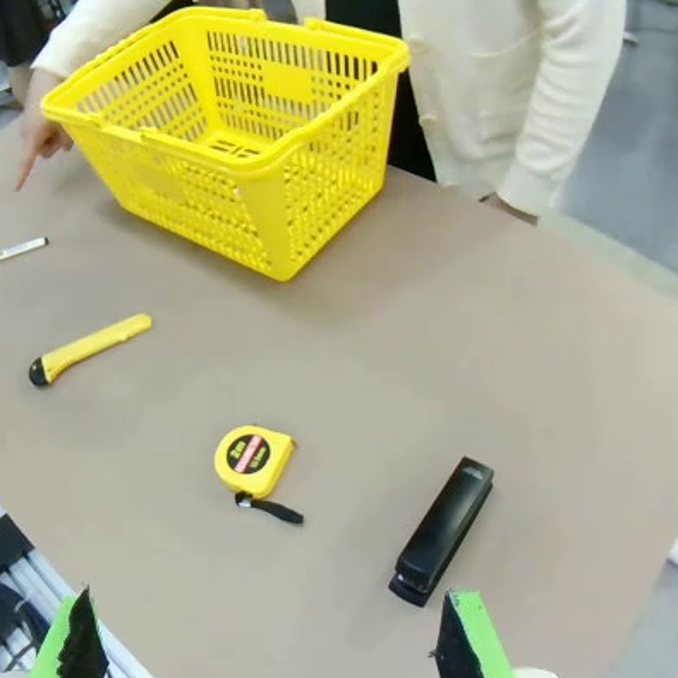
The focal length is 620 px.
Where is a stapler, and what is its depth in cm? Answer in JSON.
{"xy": [443, 529], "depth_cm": 44.3}
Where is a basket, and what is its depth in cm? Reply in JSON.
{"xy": [230, 126], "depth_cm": 79.5}
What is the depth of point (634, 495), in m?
0.461
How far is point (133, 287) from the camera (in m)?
0.696
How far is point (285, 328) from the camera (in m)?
0.618
